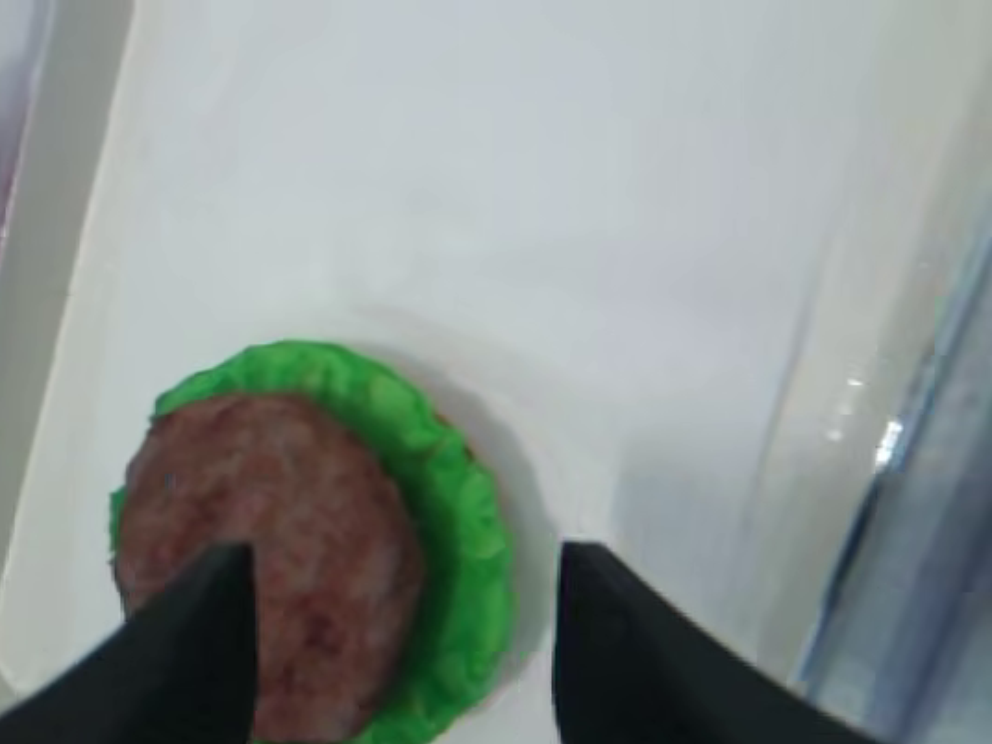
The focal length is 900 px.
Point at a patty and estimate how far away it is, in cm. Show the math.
Position in the image: (263, 471)
Opposite edges: (151, 434), (393, 676)
Apparent size = sqrt((393 - 151)**2 + (676 - 434)**2) = 342 px
Real size ~ 8.7 cm
Depth = focal length * real size / apparent size = 900 * 8.7 / 342 = 22.9 cm
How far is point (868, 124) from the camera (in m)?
0.206
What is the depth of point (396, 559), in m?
0.213
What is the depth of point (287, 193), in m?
0.264
